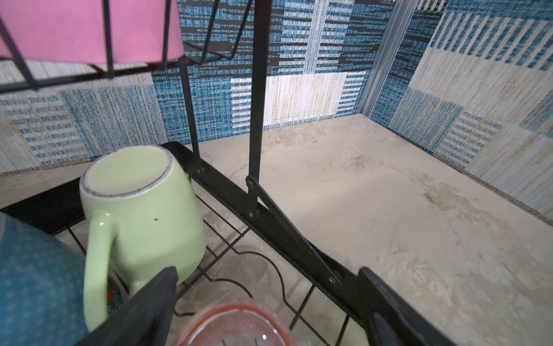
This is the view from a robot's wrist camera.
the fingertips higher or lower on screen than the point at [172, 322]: Higher.
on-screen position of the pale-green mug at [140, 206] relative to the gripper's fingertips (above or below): Above.
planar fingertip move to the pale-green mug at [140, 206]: Left 79 mm; up 13 mm.
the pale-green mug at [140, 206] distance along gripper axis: 36 mm.
